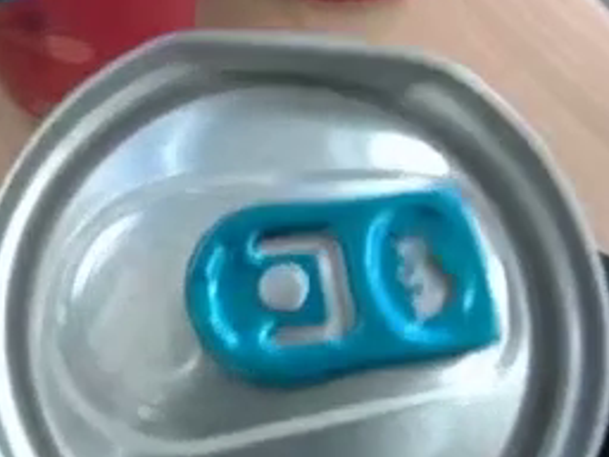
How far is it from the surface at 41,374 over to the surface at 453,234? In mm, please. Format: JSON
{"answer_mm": 38}
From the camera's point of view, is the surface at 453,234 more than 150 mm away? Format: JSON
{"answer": false}
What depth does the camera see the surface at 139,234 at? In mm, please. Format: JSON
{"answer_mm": 70}
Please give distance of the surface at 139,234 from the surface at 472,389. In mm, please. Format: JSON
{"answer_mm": 32}
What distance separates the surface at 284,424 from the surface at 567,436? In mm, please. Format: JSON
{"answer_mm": 23}
